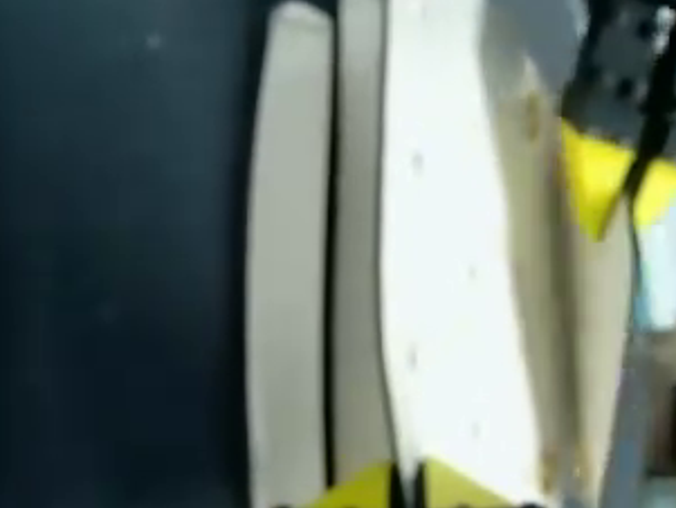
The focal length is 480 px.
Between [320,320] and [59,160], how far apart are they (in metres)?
0.088

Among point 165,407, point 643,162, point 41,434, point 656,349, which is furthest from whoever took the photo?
point 656,349

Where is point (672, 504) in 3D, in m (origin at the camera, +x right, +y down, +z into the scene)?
(2.184, 1.675, 2.285)

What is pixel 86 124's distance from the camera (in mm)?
108

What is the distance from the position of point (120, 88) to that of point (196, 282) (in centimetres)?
5.7

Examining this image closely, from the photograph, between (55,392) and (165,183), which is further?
(165,183)

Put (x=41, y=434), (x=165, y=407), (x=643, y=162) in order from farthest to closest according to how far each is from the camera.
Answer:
(x=643, y=162) → (x=165, y=407) → (x=41, y=434)

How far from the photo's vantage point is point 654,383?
131.83 inches

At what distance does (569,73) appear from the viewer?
38.9 cm

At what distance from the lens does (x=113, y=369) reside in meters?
0.106

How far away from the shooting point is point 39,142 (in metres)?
0.099

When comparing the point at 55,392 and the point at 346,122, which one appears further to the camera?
the point at 346,122

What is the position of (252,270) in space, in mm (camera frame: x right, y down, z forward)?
(-25, 5, 136)

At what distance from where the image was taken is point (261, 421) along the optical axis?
129 millimetres

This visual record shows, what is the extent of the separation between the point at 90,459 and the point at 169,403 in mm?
26

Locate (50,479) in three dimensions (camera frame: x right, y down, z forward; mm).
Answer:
(-70, 51, 89)

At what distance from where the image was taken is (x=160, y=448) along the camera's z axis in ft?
0.362

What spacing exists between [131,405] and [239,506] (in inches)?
1.72

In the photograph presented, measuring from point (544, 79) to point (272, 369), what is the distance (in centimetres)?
31.6

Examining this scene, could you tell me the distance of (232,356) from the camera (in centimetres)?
13.0

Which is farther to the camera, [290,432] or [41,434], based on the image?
[290,432]

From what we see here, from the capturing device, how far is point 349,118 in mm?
160

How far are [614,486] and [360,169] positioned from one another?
396mm
